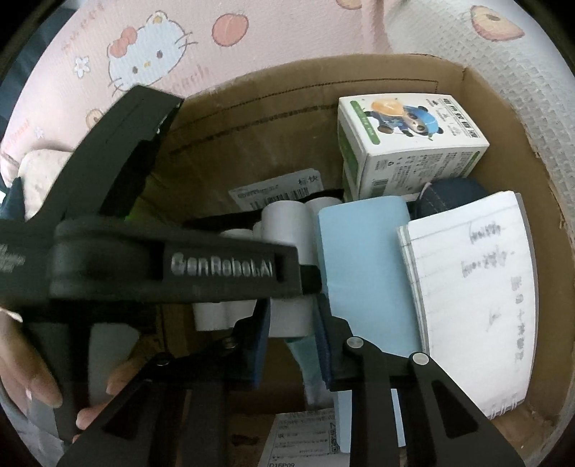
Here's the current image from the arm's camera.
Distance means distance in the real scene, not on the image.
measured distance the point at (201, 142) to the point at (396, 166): 130 mm
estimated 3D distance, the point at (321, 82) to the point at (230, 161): 90 mm
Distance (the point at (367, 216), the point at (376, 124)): 54 mm
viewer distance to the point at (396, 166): 108 mm
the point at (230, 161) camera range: 160 mm
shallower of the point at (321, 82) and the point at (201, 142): The point at (321, 82)
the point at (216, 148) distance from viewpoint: 147 mm
